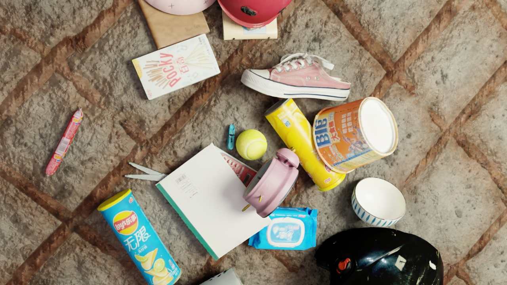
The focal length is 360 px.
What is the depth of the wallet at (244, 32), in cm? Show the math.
Edge pixels: (222, 25), (277, 24)
True size parallel to the image plane ~ 11.3 cm
Size in pixels = sqrt((277 - 222)**2 + (25 - 24)**2) = 55 px
Depth = focal length * true size / size in pixels = 360 * 11.3 / 55 = 74.0 cm
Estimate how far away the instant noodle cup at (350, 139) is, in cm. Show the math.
Edge pixels: (316, 150), (394, 116)
True size parallel to the image plane ~ 17.4 cm
Size in pixels = sqrt((394 - 316)**2 + (150 - 116)**2) = 85 px
Depth = focal length * true size / size in pixels = 360 * 17.4 / 85 = 73.7 cm
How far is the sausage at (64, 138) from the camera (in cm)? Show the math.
Edge pixels: (81, 109), (48, 175)
True size parallel to the image plane ~ 14.7 cm
Size in pixels = sqrt((81 - 48)**2 + (175 - 109)**2) = 74 px
Depth = focal length * true size / size in pixels = 360 * 14.7 / 74 = 71.5 cm
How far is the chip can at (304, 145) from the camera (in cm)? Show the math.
Edge pixels: (275, 103), (335, 187)
True size parallel to the image plane ~ 22.1 cm
Size in pixels = sqrt((335 - 275)**2 + (187 - 103)**2) = 103 px
Depth = focal length * true size / size in pixels = 360 * 22.1 / 103 = 77.2 cm
